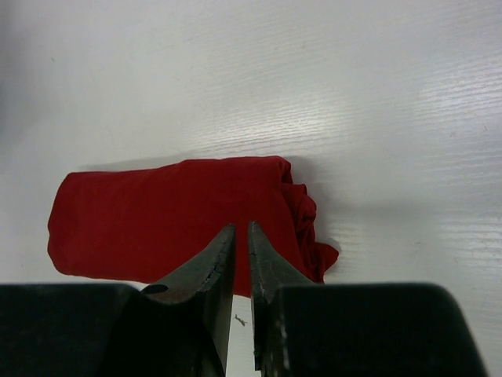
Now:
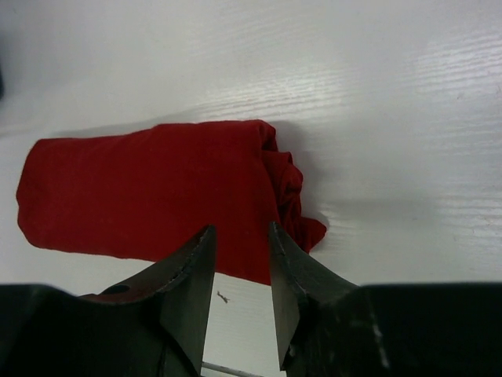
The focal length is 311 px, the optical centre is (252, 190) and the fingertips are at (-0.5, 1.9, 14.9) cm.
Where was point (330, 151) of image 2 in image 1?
[340, 182]
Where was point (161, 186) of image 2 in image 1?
[189, 215]
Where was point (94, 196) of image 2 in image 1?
[124, 225]
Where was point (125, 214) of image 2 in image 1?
[154, 242]
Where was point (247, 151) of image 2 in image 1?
[268, 183]
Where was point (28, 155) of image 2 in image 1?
[59, 188]
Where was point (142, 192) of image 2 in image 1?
[171, 221]
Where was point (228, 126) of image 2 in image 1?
[250, 161]
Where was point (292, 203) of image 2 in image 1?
[307, 229]
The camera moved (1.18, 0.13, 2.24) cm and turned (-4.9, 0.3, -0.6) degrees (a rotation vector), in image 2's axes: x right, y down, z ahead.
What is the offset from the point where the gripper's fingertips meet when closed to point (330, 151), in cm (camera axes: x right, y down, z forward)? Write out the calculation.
In image 1: (340, 182)
Lens distortion: small
Without the rotation = (340, 182) rotated by (4.9, -0.3, 0.6) degrees = (339, 156)
Parallax in x = 339 − 330 = 9 px, too small to triangulate
Depth ≈ 19.9 cm
Right of the camera = (x − centre x) × depth / focal length = (330 − 252) × 19.9 / 311 = 5.0 cm
Down from the camera = (y − centre y) × depth / focal length = (151 − 190) × 19.9 / 311 = -2.5 cm
From the fingertips = (right, down, depth) − fingertips = (5.0, -2.5, 19.9) − (-0.5, 1.9, 14.9) = (5.5, -4.4, 5.0) cm
If I closed now, would that point be between the fingertips? no
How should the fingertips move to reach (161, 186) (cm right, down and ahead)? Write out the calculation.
In image 1: (189, 215)
Lens distortion: small
Without the rotation = (189, 215) rotated by (4.9, -0.3, 0.6) degrees = (187, 188)
Parallax in x = 187 − 161 = 26 px
Pixels from centre = 187 − 252 = -65 px
Depth = (focal length × move right − pixels from centre × move ahead) / parallax = (311 × 1.18 − (-65) × 2.24) / 26 = (366.98 − (-145.6)) / 26 = 512.58 / 26 = 19.7 cm
Right of the camera = (x − centre x) × depth / focal length = (161 − 252) × 19.7 / 311 = -5.8 cm
Down from the camera = (y − centre y) × depth / focal length = (186 − 190) × 19.7 / 311 = -0.3 cm
From the fingertips = (right, down, depth) − fingertips = (-5.8, -0.3, 19.7) − (-0.5, 1.9, 14.9) = (-5.3, -2.2, 4.8) cm
If I closed now, would that point be between the fingertips? no
